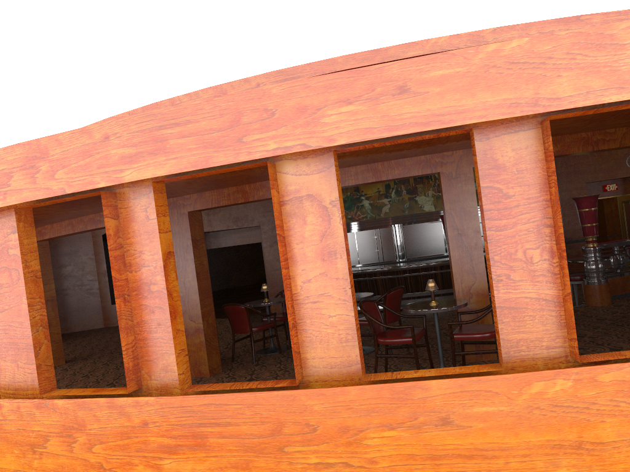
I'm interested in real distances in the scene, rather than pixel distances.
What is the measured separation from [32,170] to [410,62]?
276cm

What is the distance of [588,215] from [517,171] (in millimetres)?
5387

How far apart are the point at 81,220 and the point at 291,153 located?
5185 mm

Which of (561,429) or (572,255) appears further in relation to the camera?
(572,255)

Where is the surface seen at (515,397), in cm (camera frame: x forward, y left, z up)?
(315, -116, -89)

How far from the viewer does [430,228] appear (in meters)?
15.5

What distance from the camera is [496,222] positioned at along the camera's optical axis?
3.35 metres

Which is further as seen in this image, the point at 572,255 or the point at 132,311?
the point at 572,255

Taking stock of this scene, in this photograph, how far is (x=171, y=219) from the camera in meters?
6.80

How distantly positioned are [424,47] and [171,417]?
4487 mm

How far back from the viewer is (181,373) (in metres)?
3.75

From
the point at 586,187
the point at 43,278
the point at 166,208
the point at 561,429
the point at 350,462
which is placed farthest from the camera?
the point at 586,187

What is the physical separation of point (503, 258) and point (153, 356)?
8.22ft

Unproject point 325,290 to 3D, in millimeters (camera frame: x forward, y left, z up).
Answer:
(3562, -70, -306)

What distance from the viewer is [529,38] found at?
3.09m

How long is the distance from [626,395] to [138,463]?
3135mm

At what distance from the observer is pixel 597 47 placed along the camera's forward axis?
3050 millimetres

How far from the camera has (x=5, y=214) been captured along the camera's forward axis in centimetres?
440

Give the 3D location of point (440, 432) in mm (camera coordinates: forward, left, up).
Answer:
(3236, -746, -1125)

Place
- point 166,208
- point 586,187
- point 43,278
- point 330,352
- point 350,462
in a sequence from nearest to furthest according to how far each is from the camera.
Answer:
point 350,462 → point 330,352 → point 166,208 → point 43,278 → point 586,187

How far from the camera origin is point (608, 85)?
10.0ft

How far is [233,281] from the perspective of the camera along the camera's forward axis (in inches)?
1092

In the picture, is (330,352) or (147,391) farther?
(147,391)
